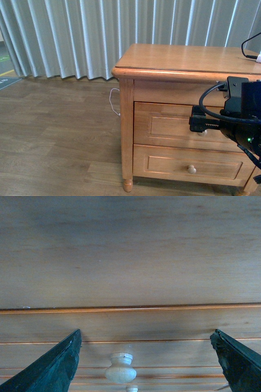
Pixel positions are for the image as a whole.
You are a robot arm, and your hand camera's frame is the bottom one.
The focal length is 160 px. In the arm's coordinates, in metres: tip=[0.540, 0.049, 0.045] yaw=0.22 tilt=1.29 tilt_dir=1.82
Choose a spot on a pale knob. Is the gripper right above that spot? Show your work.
Pale knob: at (121, 369)
Spot straight below the gripper: (143, 332)
Error right in the image ~ -0.018 m
Error up in the image ~ -0.009 m
Image right, in the arm's axes = (cos(yaw), sin(yaw)) = (cos(0.22), sin(0.22)) = (0.976, 0.218)
Image up, in the arm's axes = (-sin(yaw), cos(yaw)) = (-0.218, 0.976)
Move = error right * image right + error up * image up = -0.018 * (0.976, 0.218) + (-0.009) * (-0.218, 0.976) = (-0.016, -0.013) m
Target = tip + move = (0.540, 0.049) + (-0.016, -0.013) = (0.524, 0.036) m
Distance to move = sqrt((-0.016)**2 + (-0.013)**2) = 0.021 m
Lined up (within 0.02 m)? 0.021 >= 0.02, so no
